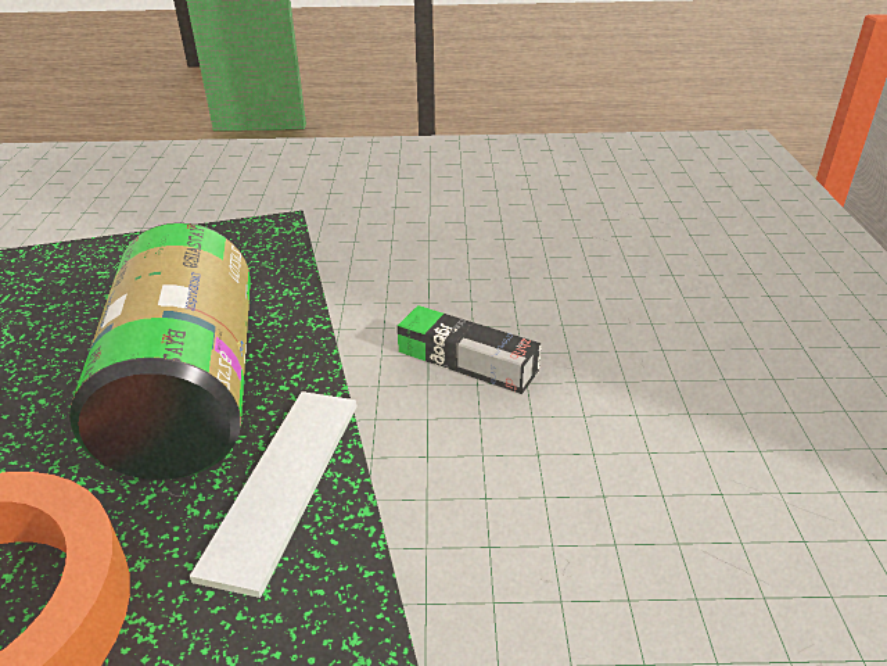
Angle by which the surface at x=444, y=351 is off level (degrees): 90
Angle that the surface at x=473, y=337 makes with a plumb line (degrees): 90
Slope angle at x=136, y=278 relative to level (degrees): 19
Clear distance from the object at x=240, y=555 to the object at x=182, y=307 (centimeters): 1.3
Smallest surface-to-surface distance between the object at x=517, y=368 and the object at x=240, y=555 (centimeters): 4.7
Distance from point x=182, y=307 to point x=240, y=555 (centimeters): 10.8
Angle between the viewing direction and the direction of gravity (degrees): 54
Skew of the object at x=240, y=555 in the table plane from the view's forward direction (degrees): 14
